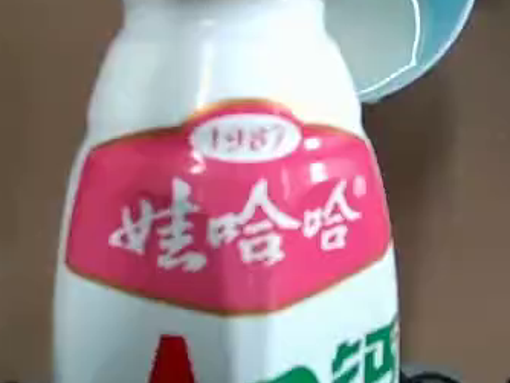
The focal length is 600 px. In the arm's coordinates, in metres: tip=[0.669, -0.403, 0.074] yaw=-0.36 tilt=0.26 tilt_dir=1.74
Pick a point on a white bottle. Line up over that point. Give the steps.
White bottle: at (231, 217)
Spot straight below the gripper: (302, 282)
Error right in the picture ≈ 0.011 m (measured in the arm's xy plane; from this camera angle, the point appears left of the landing spot)
Error up in the picture ≈ 0.032 m
Picture right, in the arm's axes = (cos(yaw), sin(yaw)) = (cos(-0.36), sin(-0.36)) = (0.936, -0.352)
Picture up, in the arm's axes = (-sin(yaw), cos(yaw)) = (0.352, 0.936)
Move = error right · picture right + error up · picture up = 0.011 · (0.936, -0.352) + 0.032 · (0.352, 0.936) = (0.022, 0.026) m
Goal = tip + move = (0.669, -0.403) + (0.022, 0.026) = (0.691, -0.377) m
Distance to move = √(0.022² + 0.026²) = 0.034 m
Already lined up (within 0.02 m)? 0.034 ≥ 0.02, so no
